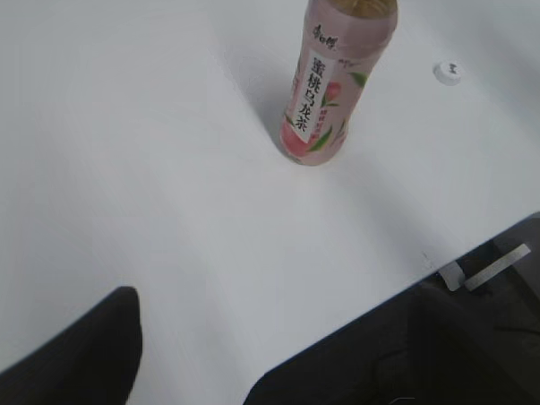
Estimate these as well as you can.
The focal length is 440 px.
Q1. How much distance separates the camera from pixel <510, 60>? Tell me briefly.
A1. The depth is 51.4 cm.

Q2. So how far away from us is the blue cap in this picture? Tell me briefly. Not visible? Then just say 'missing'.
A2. missing

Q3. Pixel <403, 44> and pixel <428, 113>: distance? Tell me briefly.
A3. They're about 10.2 cm apart.

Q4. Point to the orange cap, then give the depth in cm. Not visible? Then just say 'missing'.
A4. missing

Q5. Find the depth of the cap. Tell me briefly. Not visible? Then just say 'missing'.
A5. Looks like 48.2 cm.

